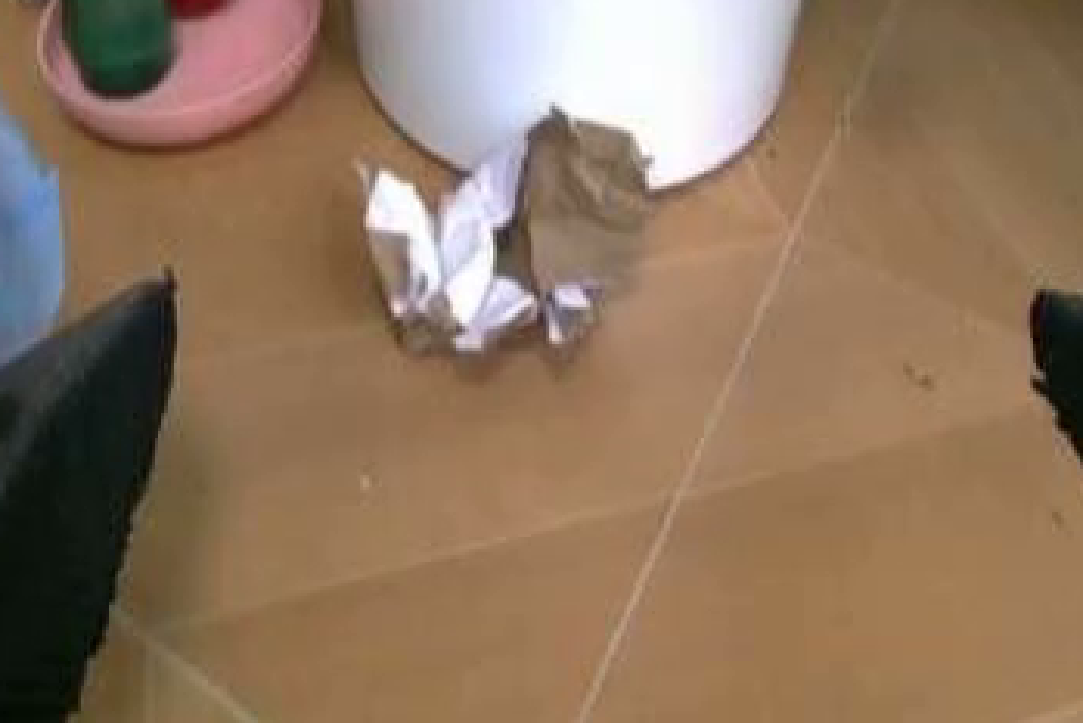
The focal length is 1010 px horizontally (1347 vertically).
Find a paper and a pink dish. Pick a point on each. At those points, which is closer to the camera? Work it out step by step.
Paper: pixel (538, 234), depth ≈ 61.3 cm
Pink dish: pixel (240, 57), depth ≈ 79.3 cm
Depths: 61.3 < 79.3
Closer: paper
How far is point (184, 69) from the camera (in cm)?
78.5
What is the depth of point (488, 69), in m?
0.656
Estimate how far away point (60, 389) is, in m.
0.092
